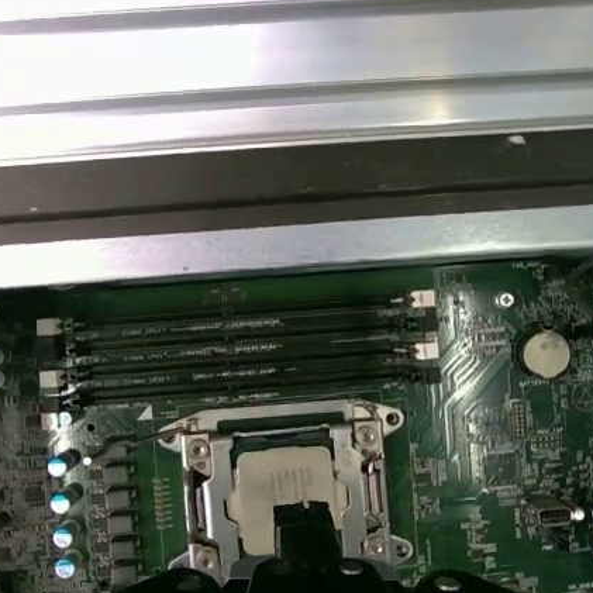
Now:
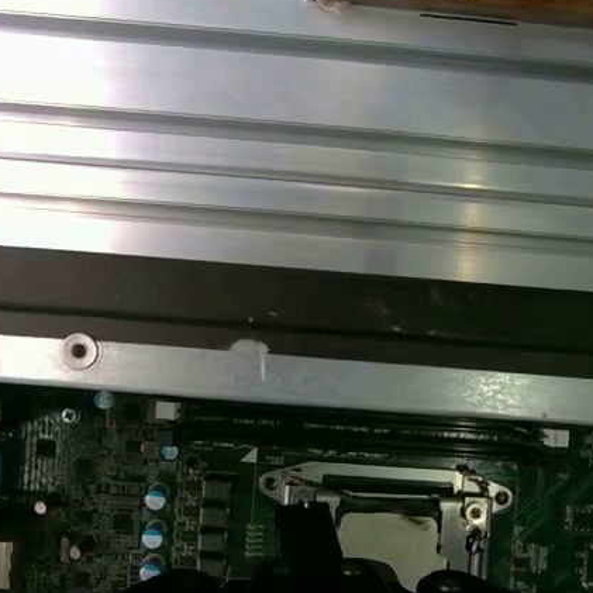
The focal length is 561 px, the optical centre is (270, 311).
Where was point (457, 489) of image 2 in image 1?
[348, 417]
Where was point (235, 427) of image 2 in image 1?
[128, 388]
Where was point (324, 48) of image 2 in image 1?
[171, 18]
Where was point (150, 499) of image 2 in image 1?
[51, 466]
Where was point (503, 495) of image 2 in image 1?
[394, 416]
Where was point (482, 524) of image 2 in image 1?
[375, 446]
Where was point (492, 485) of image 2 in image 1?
[381, 408]
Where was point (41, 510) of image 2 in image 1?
out of view
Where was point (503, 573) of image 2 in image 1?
[406, 492]
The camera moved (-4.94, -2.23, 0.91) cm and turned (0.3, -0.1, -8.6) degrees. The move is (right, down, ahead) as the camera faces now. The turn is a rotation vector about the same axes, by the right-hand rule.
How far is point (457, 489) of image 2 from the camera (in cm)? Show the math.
Same point in image 1: (348, 417)
Lens distortion: small
Without the rotation = (348, 417) rotated by (-0.3, 0.1, 8.6) degrees = (332, 431)
Shift in x = 332 - 457 = -125 px
Pixels from centre = 332 - 270 = 62 px
Depth = (focal length * move right - pixels from centre * move ahead) / shift = (561 * (-4.94) - 62 * 0.91) / (-125) = (-2771.34 - 56.42) / (-125) = -2827.76 / (-125) = 22.6 cm
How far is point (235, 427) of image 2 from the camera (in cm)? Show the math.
Same point in image 1: (128, 388)
Lens distortion: small
Without the rotation = (128, 388) rotated by (-0.3, 0.1, 8.6) degrees = (119, 369)
Shift in x = 119 - 235 = -116 px
Pixels from centre = 119 - 270 = -151 px
Depth = (focal length * move right - pixels from centre * move ahead) / shift = (561 * (-4.94) - (-151) * 0.91) / (-116) = (-2771.34 - (-137.41)) / (-116) = -2633.93 / (-116) = 22.7 cm
